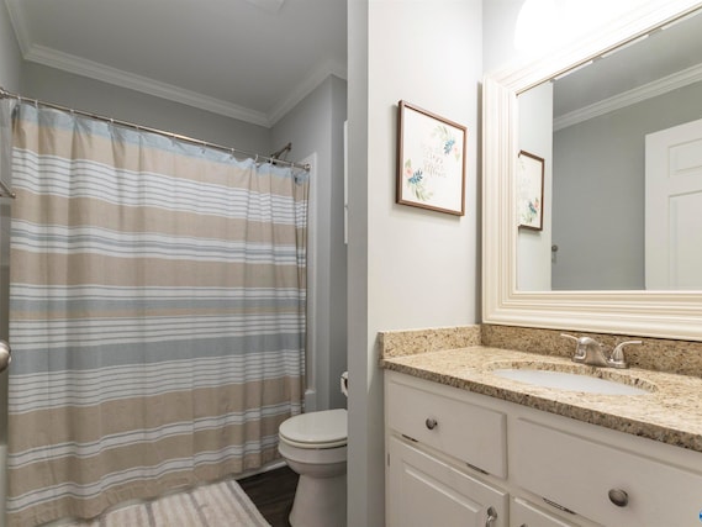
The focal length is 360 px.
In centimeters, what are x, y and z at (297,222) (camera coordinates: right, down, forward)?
(-35, -27, 241)

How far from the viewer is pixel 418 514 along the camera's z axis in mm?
1047

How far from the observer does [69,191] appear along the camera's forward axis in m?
1.72

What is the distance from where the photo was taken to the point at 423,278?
4.37ft

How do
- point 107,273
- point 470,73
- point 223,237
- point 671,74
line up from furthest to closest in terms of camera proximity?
point 223,237 → point 107,273 → point 470,73 → point 671,74

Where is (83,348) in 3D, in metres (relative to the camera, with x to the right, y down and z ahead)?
(-1.26, 0.40, 1.71)

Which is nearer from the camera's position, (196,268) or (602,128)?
(602,128)

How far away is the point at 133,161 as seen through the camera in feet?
6.20

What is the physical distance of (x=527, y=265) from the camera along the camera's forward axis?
1.41 m

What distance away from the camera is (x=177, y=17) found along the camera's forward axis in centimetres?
193

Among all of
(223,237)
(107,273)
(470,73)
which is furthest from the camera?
(223,237)

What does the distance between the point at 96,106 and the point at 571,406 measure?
9.82ft

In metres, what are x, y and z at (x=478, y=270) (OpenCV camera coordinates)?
(0.54, 0.03, 1.52)

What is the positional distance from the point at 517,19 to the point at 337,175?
1252mm

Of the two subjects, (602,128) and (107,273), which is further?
(107,273)

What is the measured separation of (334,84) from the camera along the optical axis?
235 centimetres

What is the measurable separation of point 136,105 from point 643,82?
2.84 metres

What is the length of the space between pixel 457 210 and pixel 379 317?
0.55 m

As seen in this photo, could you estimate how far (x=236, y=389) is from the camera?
6.97 feet

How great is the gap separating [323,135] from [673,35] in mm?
1747

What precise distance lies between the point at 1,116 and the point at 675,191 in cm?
250

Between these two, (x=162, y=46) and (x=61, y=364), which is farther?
(x=162, y=46)

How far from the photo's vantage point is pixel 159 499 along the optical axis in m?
1.86
